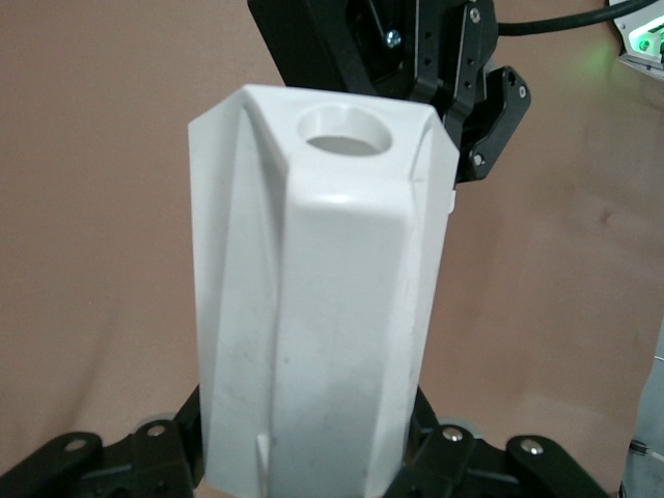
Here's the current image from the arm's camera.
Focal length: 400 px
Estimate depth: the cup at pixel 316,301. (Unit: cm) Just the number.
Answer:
9.7
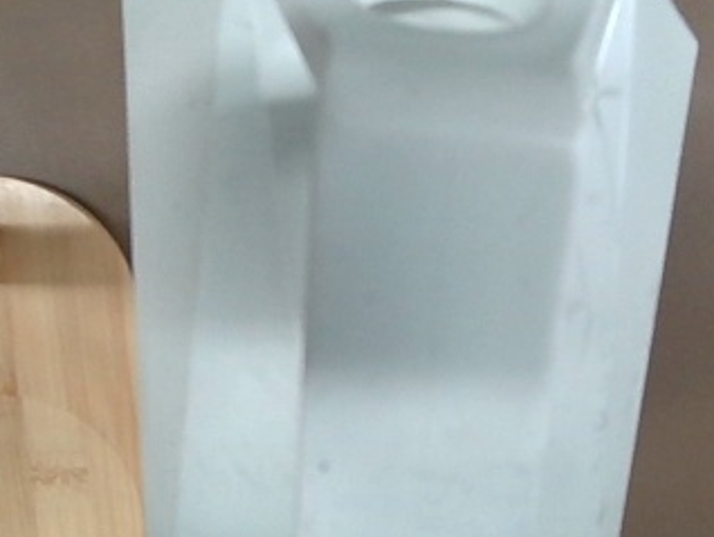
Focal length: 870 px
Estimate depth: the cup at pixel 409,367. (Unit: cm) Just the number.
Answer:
10.0
